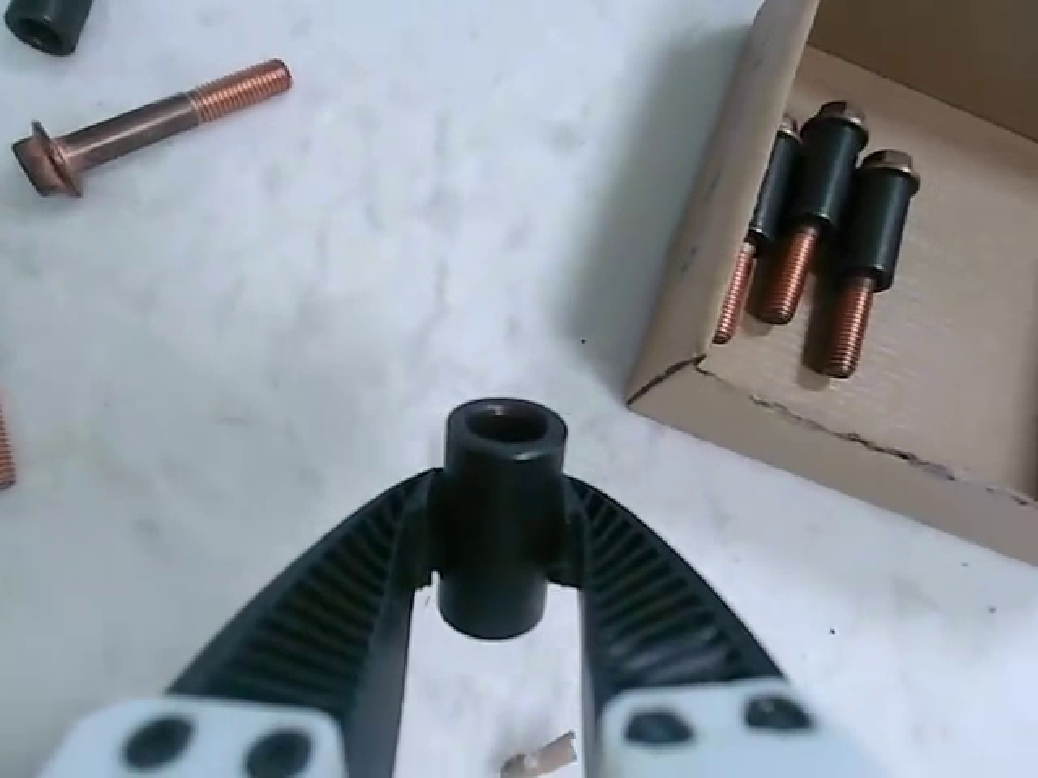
Q: What depth would a depth sensor at the camera report for the black sleeve?
A: 11.9 centimetres
Q: How wide is the black sleeve, for grasping purposes?
A: 2.2 centimetres
Q: What distance separates the cardboard box at pixel (x=706, y=260) from the black sleeve at pixel (x=501, y=535)?
A: 9.7 centimetres
